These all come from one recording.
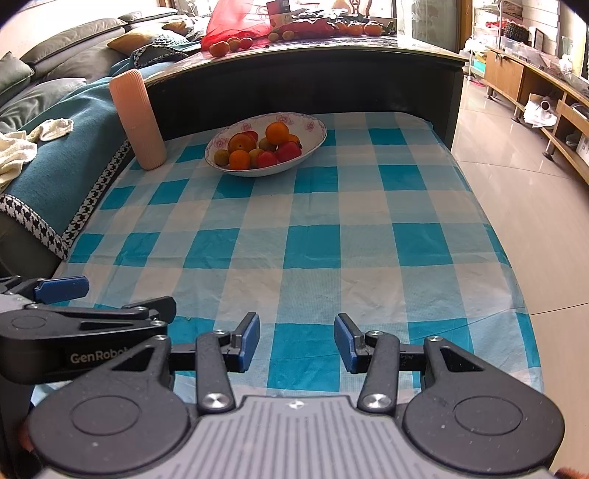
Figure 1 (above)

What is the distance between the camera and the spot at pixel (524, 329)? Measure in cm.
18.0 centimetres
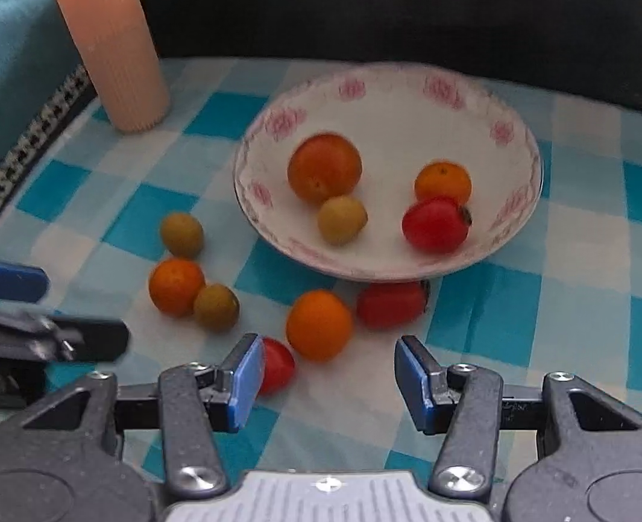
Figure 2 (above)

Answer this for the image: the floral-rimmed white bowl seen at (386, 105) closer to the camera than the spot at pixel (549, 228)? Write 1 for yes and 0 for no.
0
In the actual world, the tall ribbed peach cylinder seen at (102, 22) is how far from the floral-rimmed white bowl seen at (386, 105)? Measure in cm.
21.9 centimetres
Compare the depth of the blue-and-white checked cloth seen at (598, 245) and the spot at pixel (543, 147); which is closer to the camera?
The blue-and-white checked cloth seen at (598, 245)
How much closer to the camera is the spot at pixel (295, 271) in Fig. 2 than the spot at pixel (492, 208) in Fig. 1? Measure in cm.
44.6 centimetres
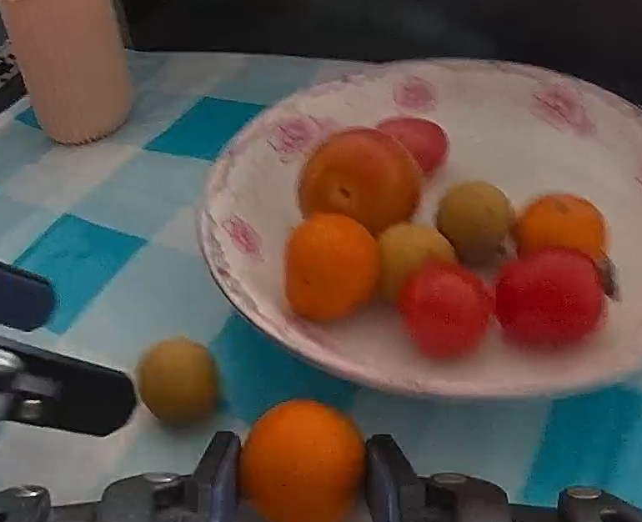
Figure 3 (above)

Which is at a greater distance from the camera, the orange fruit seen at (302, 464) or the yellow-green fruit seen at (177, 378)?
The yellow-green fruit
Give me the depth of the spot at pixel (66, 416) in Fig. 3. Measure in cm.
14.1 centimetres
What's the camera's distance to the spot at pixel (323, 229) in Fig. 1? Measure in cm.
29.3 centimetres
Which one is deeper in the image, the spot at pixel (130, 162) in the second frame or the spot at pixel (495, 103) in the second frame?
The spot at pixel (130, 162) in the second frame
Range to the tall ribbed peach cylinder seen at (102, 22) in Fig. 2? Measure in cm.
26.1 centimetres
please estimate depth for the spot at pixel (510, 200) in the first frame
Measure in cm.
71.3 centimetres
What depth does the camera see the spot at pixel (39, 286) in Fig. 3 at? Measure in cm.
17.1 centimetres
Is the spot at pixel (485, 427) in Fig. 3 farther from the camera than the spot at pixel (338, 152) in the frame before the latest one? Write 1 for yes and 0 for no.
0
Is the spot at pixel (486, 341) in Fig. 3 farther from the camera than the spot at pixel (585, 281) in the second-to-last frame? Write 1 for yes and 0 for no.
0
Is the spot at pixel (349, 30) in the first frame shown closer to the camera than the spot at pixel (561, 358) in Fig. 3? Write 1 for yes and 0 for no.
0
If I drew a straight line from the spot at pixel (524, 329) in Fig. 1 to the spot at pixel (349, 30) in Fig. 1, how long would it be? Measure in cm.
73.9 centimetres
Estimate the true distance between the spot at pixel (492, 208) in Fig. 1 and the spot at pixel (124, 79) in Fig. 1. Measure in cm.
99.3 centimetres
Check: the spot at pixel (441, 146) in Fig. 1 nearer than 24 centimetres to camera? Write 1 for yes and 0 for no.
0
